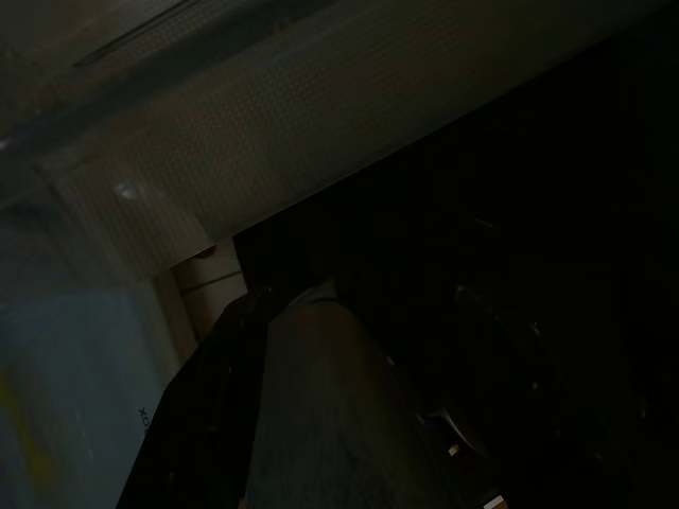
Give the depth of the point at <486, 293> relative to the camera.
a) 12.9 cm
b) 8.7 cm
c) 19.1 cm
b)

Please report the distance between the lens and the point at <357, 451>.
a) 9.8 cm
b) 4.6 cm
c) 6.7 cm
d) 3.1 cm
a)

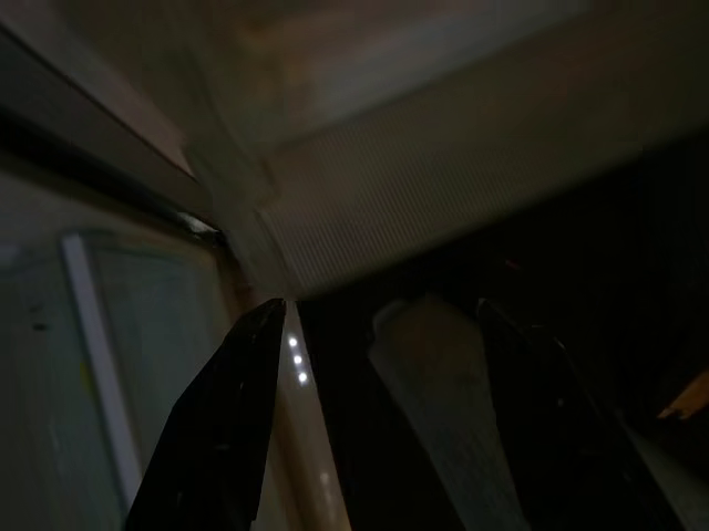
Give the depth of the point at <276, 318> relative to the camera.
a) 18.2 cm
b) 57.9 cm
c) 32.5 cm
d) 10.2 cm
d)

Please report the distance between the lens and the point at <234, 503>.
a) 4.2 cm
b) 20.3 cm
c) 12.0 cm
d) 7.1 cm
d)

